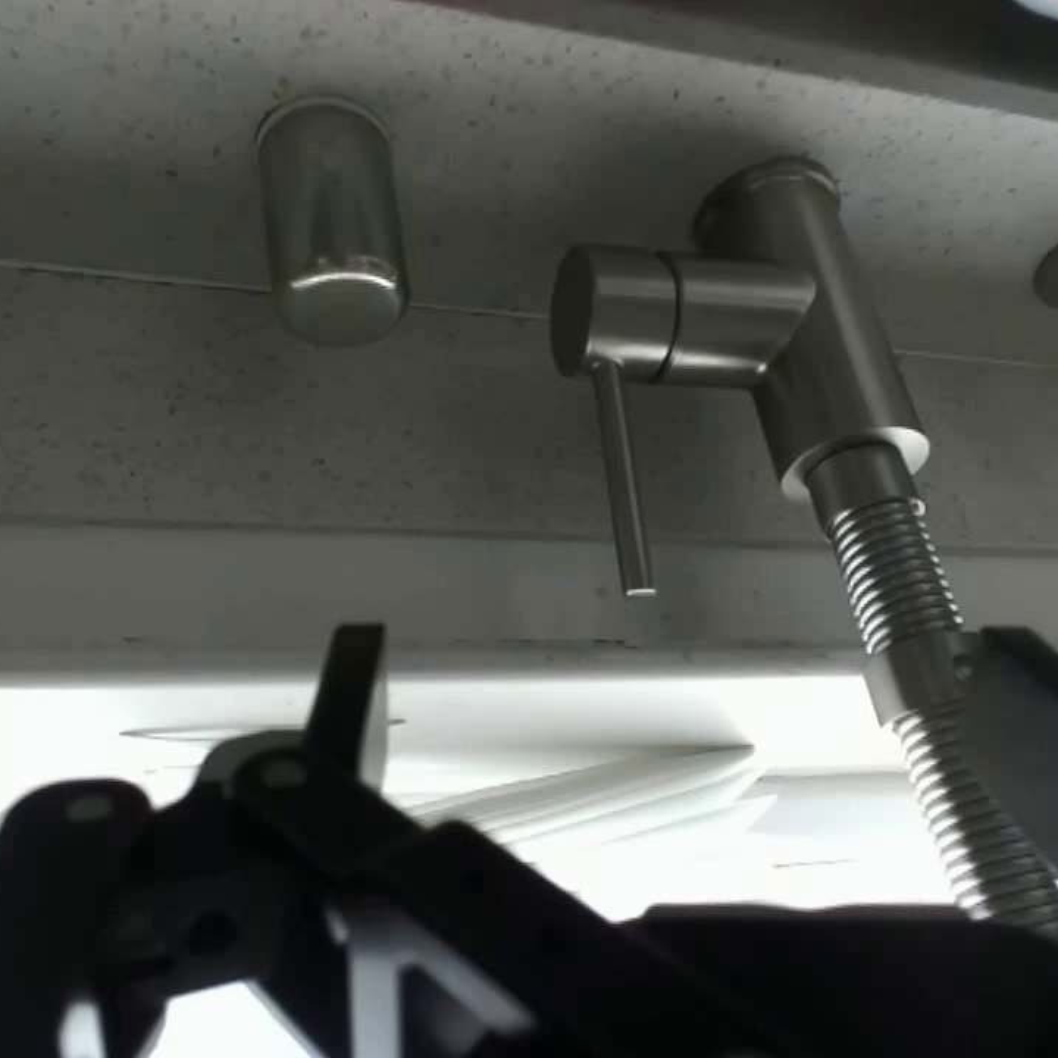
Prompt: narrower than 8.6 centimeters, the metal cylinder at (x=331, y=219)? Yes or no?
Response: yes

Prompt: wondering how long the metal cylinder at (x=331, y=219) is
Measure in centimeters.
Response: 8.0 centimeters

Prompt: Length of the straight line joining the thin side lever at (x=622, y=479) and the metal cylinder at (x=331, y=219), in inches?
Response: 4.7 inches

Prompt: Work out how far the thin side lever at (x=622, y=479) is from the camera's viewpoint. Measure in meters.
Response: 0.335 meters

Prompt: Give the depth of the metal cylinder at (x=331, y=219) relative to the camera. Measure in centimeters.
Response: 32.5 centimeters

